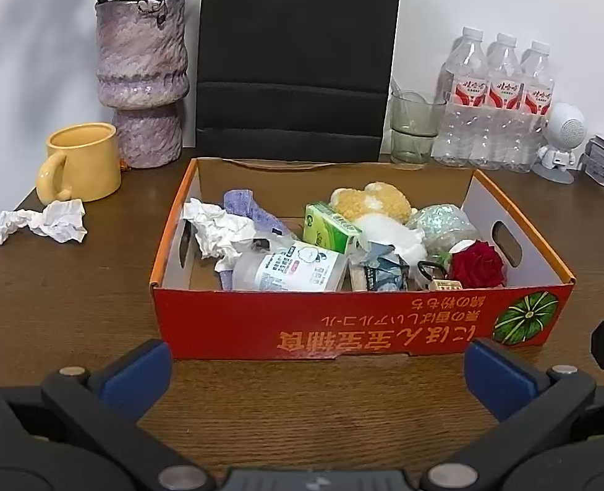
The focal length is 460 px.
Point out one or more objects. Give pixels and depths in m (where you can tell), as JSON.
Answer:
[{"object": "black paper bag", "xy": [297, 47], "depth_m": 0.558}, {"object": "red cardboard box", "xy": [322, 338], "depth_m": 0.337}, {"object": "yellow mug", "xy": [81, 171], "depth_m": 0.522}, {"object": "glass", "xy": [415, 125]}, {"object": "white bottle", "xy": [288, 270], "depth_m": 0.373}]

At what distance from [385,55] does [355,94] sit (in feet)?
0.222

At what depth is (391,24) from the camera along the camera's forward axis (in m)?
0.539

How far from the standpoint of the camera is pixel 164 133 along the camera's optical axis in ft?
2.057

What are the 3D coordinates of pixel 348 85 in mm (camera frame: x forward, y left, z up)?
(584, -61, 211)

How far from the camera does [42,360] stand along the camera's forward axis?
32.7 cm

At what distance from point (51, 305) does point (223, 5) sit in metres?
0.406

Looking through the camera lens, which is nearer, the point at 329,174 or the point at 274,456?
the point at 274,456

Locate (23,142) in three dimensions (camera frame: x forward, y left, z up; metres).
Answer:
(0.713, 0.506, 0.181)

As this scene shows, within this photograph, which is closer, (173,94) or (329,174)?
(329,174)

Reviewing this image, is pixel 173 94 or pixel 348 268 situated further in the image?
pixel 173 94

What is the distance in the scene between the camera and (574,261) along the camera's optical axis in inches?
19.61

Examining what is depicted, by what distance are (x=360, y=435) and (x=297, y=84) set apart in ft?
1.469

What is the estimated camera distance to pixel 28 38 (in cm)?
61.8

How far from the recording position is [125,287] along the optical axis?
1.359 feet

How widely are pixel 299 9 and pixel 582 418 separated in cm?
56.9

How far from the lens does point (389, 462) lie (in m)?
0.277

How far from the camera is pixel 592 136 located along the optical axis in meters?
0.752
